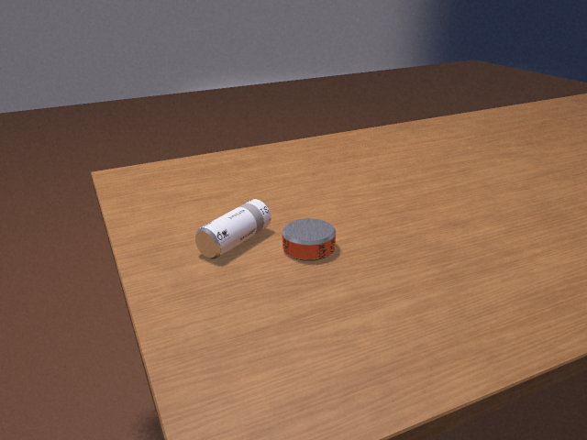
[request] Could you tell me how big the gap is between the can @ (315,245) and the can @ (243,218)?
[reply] Roughly 44 millimeters.
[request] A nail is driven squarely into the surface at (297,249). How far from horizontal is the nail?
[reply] Roughly 0°.
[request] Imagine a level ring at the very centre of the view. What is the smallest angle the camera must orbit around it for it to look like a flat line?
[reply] Roughly 26°.
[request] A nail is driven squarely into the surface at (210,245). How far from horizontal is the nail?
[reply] Roughly 1°.
